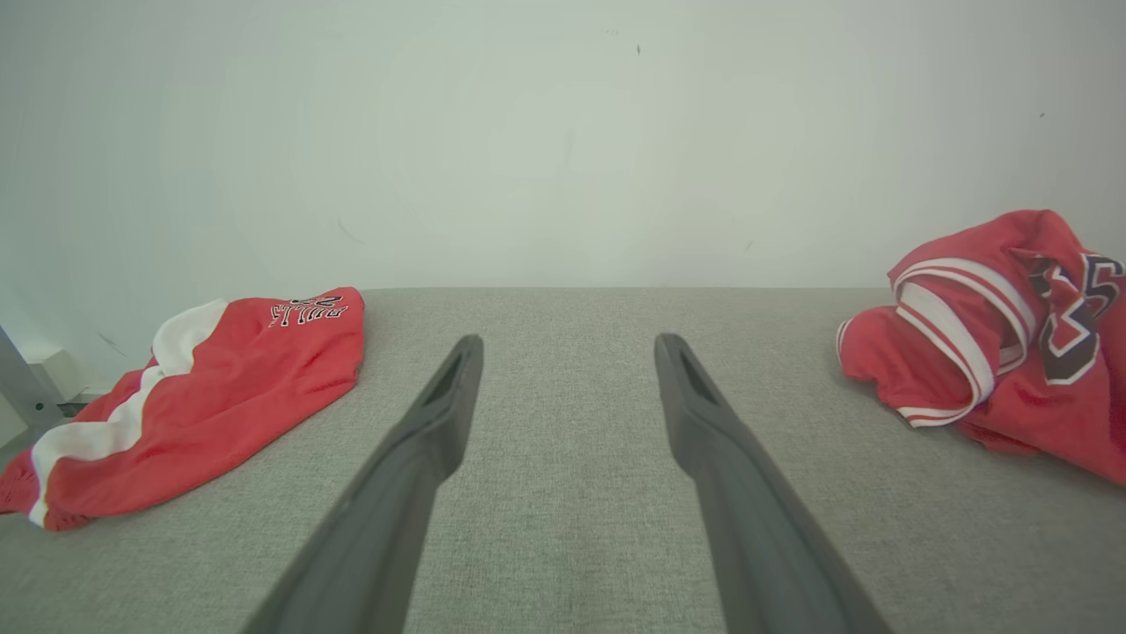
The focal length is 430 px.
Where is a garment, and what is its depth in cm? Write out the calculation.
Location: (994, 342)
Endpoints: (973, 439), (1036, 210)
Size in pixels = sqrt((1036 - 973)**2 + (439 - 210)**2) = 238 px
Real size ~ 14.9 cm
Distance = focal length * real size / size in pixels = 430 * 14.9 / 238 = 26.9 cm
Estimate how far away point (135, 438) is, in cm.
26.8
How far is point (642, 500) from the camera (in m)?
0.23
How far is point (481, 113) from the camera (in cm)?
55.4
